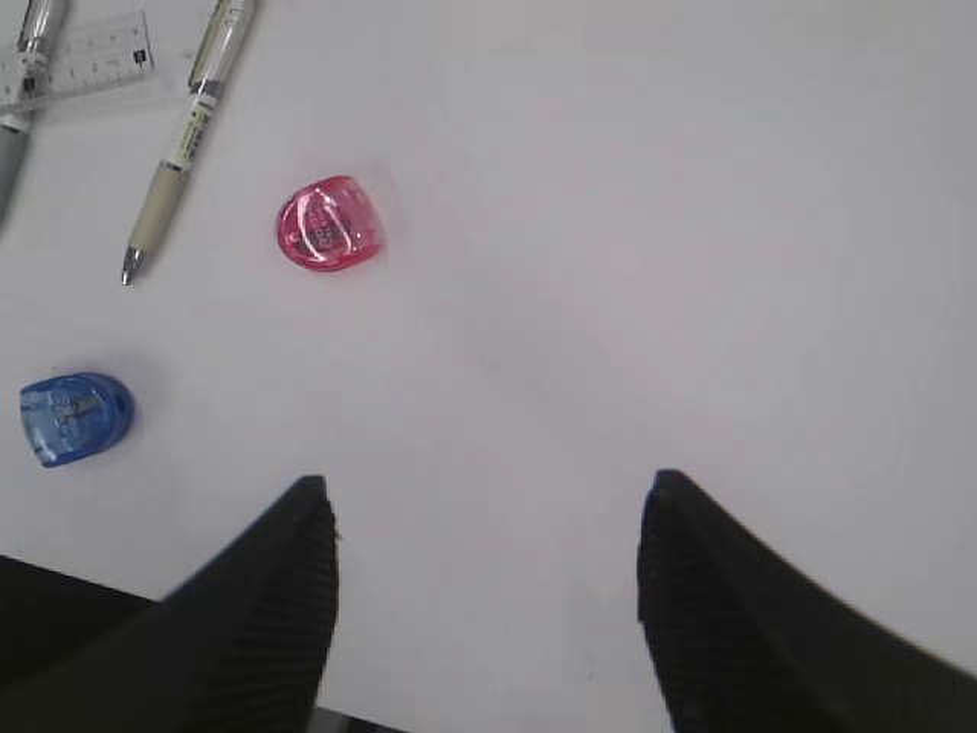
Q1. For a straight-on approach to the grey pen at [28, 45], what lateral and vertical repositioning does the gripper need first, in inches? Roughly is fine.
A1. left: 7 inches / up: 2 inches

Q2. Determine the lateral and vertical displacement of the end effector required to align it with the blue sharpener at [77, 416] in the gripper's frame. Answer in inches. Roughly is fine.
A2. left: 7 inches / down: 3 inches

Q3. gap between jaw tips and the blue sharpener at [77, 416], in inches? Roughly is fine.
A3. 10 inches

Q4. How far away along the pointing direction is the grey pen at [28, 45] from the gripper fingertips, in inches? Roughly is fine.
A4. 10 inches

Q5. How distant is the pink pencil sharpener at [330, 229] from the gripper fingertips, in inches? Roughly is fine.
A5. 9 inches

